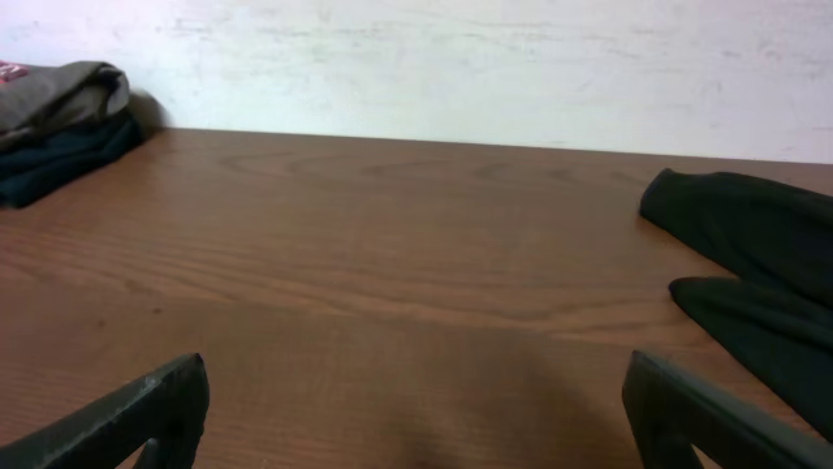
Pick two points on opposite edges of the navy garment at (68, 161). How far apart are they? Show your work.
Actual size ≈ 5.3 cm
Endpoints: (57, 134), (75, 178)
Size in pixels = √((75 − 57)² + (178 − 134)²) = 48 px
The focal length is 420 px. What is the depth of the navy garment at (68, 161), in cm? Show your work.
Distance = focal length × actual size / size in pixels = 420 × 5.3 / 48 = 46.4 cm
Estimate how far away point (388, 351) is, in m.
0.29
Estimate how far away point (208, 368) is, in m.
0.28
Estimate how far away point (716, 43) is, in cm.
48.5
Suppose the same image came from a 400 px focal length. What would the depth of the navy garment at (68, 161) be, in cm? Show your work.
Distance = focal length × actual size / size in pixels = 400 × 5.3 / 48 = 44.2 cm
